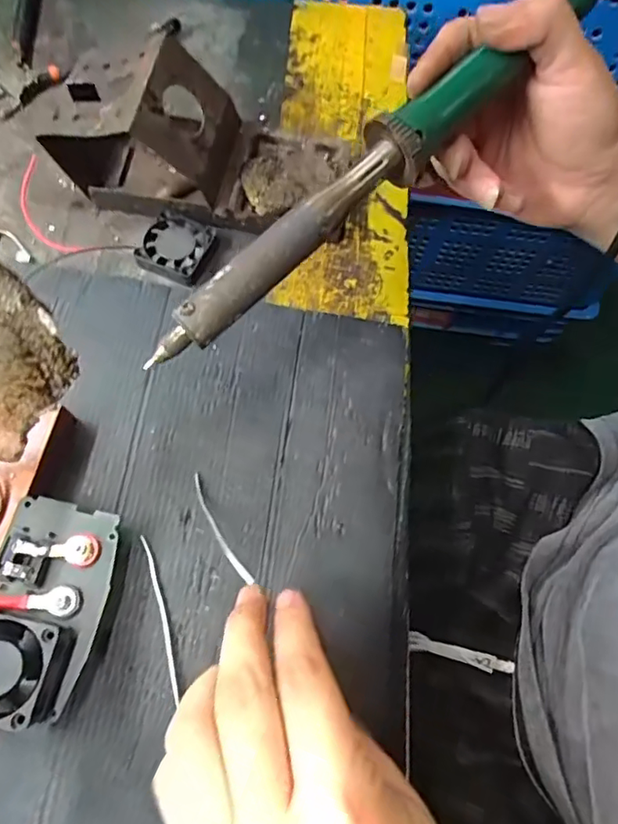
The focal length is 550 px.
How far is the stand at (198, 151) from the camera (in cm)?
33.0
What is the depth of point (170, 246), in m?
0.340
